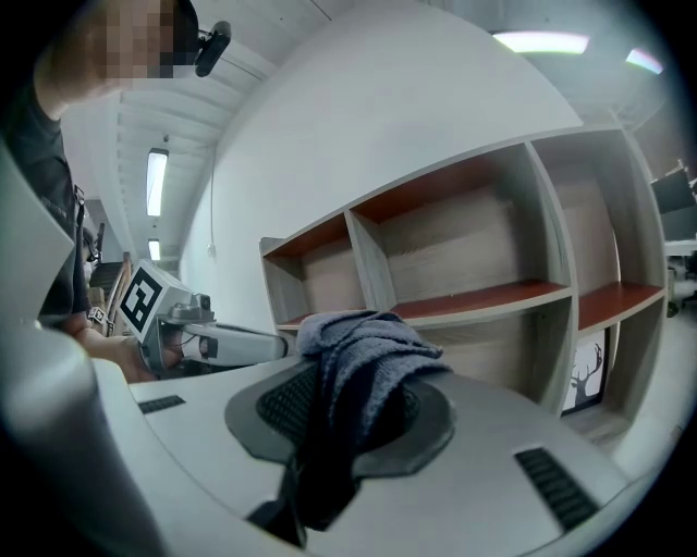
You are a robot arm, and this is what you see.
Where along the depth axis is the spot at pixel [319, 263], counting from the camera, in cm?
About 50.5cm.
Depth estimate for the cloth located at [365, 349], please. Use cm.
8.0cm from the camera.
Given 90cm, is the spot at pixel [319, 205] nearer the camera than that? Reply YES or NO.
YES
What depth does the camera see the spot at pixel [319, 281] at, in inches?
20.1in, roughly.
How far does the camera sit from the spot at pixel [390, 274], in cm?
Depth: 38.5cm.
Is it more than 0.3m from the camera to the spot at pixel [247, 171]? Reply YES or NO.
YES
